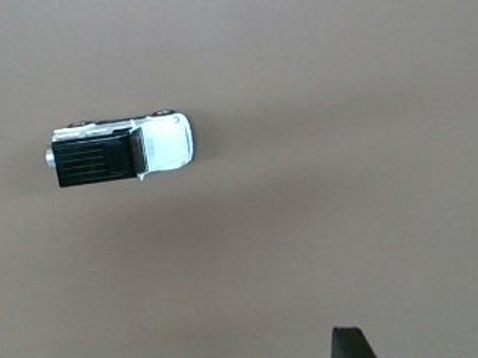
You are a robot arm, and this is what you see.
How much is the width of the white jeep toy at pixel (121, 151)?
54 mm
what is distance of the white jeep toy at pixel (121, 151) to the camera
502 mm
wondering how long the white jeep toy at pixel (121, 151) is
133 mm
